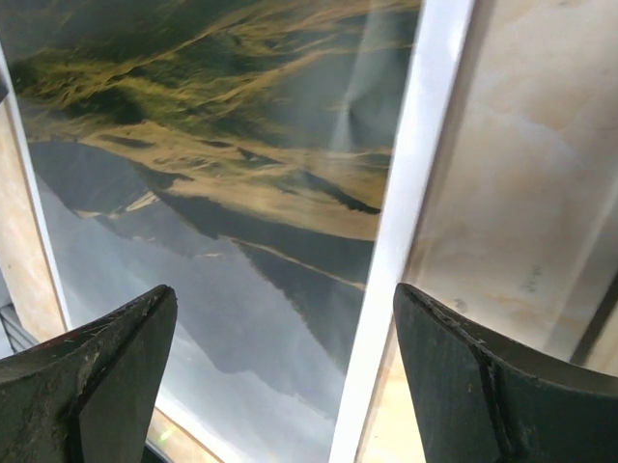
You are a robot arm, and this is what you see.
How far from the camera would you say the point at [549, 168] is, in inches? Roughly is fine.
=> 5 in
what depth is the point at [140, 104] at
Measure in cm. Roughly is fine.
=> 20 cm
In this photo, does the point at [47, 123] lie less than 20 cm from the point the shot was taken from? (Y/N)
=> N
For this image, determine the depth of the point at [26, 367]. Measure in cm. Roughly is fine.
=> 7 cm
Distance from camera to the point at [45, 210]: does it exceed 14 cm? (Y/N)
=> Y
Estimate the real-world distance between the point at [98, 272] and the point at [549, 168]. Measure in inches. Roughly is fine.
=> 12 in
